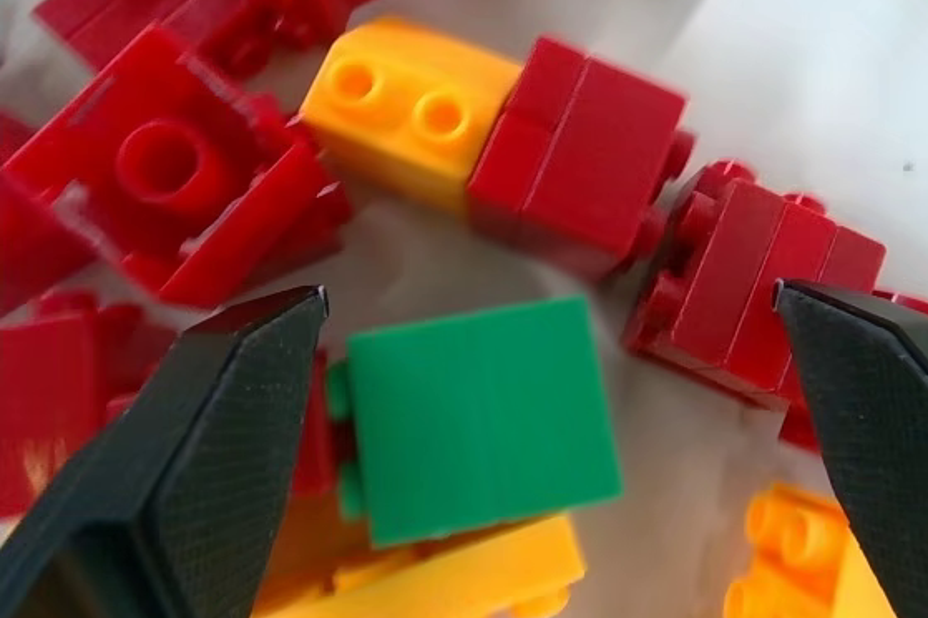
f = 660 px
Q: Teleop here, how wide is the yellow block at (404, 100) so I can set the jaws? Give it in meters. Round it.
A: 0.03 m
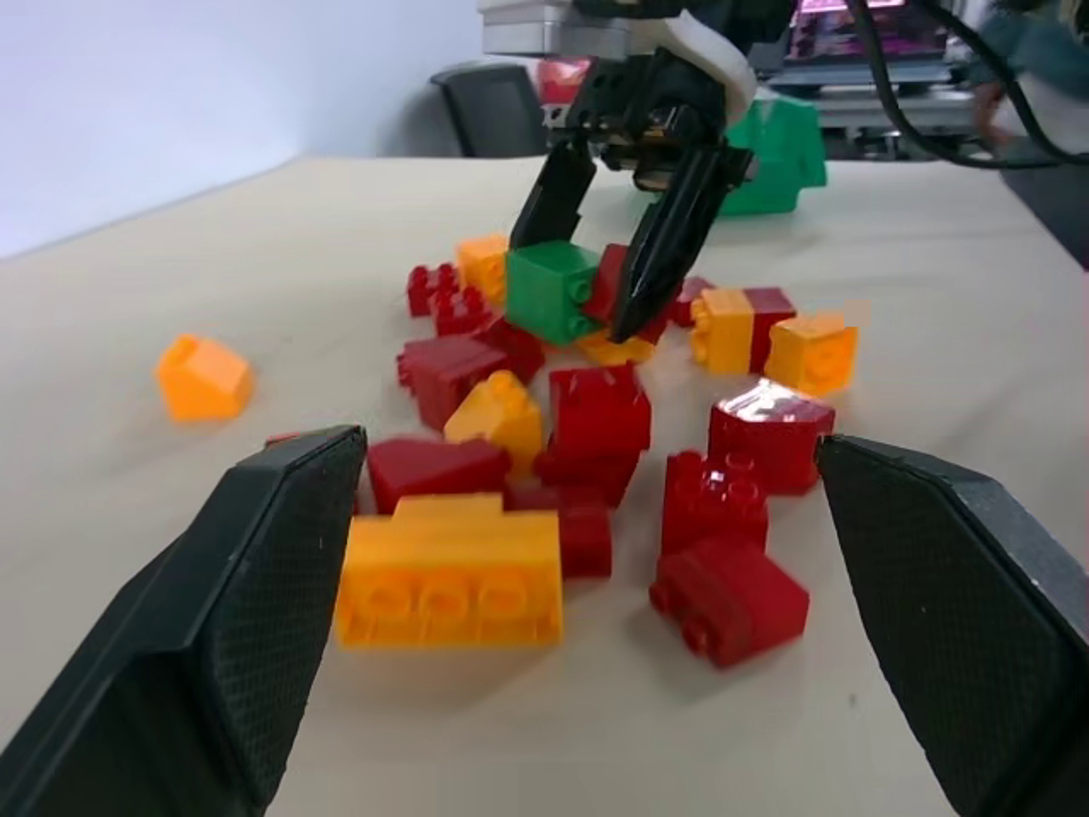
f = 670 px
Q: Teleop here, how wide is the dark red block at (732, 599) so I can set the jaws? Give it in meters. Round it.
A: 0.03 m
